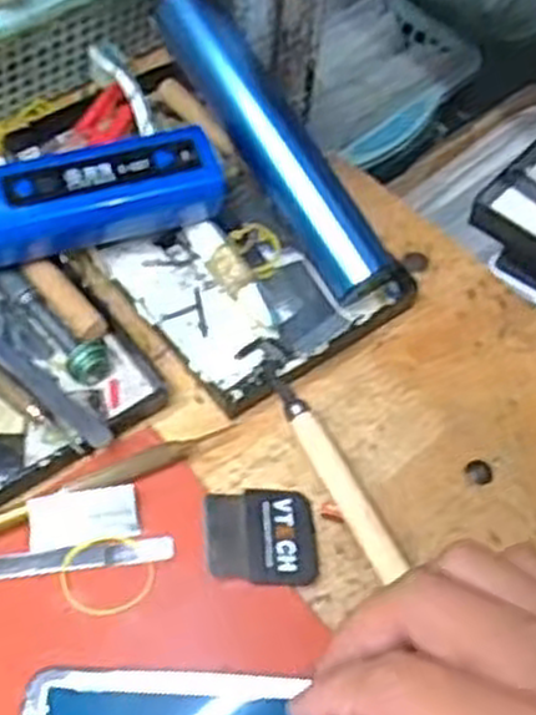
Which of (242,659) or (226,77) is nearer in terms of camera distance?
(242,659)

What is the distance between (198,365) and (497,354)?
0.127 metres

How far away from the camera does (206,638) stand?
33.1 cm

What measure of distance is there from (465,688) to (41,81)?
0.337 meters

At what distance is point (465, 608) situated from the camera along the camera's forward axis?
282 millimetres

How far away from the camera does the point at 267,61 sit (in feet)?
1.402

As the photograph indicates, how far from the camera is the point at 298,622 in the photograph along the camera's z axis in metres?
0.336

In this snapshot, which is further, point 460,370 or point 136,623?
point 460,370

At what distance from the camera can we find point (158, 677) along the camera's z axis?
322 millimetres

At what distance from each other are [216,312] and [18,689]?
0.569 ft

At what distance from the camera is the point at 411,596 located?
290 millimetres

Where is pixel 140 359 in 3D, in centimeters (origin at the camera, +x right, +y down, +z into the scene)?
(-5.2, 0.1, 39.6)

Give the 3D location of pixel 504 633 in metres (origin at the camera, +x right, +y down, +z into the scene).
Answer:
(0.067, 0.078, 0.273)

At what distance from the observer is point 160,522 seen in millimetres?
355

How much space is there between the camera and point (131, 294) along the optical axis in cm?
41.9

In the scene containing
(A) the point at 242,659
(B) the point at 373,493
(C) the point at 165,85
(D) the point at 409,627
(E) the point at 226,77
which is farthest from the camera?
(C) the point at 165,85

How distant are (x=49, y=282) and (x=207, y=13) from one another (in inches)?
5.19

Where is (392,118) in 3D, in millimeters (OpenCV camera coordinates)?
(79, -152, 631)

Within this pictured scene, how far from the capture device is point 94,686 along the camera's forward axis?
0.318m

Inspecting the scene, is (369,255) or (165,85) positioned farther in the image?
(165,85)

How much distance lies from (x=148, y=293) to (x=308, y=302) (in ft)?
0.226

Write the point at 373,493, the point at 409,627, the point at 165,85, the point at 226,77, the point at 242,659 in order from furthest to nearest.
the point at 165,85
the point at 226,77
the point at 373,493
the point at 242,659
the point at 409,627

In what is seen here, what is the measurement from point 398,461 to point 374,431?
1.6 centimetres
